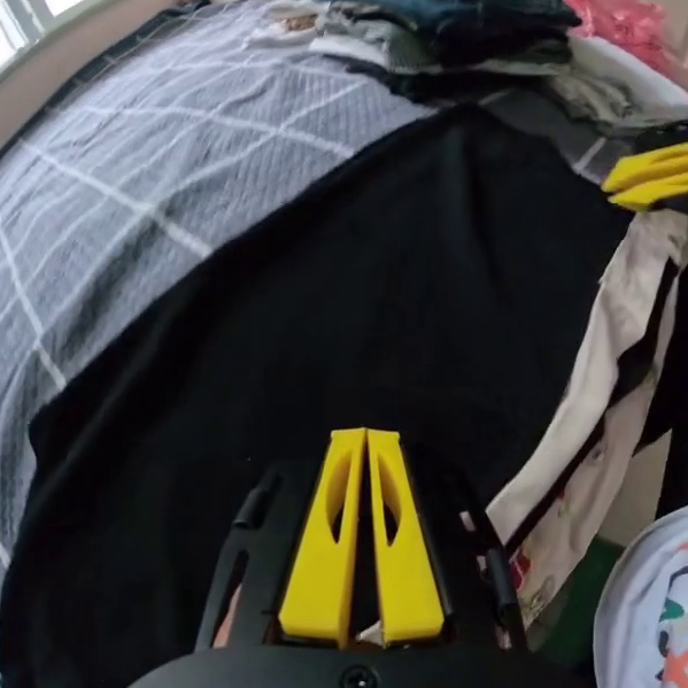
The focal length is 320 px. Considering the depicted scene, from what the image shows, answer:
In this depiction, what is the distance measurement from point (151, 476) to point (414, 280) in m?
0.280

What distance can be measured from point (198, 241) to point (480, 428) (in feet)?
1.144

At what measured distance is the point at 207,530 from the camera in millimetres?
200

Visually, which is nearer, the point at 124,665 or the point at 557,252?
the point at 124,665

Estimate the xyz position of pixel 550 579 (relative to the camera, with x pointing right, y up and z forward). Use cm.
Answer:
(17.3, -18.2, 18.0)

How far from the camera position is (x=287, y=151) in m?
0.417

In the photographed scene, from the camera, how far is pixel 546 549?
0.184m

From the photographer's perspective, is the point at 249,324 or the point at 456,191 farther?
the point at 456,191

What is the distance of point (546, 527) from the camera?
0.618ft

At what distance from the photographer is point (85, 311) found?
0.324 m

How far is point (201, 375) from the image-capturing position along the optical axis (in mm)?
258

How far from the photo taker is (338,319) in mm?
273

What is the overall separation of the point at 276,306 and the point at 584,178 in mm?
452

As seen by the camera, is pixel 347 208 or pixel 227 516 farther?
pixel 347 208

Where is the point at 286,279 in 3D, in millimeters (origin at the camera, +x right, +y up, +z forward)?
(-53, 61, 300)

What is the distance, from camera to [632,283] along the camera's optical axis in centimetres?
27.2

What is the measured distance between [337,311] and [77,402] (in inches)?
10.71

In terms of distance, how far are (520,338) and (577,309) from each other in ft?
0.250

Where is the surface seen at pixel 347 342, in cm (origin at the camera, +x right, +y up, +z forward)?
(0.3, 0.1, 26.0)

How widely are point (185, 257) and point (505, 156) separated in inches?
16.29

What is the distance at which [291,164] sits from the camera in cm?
40.0
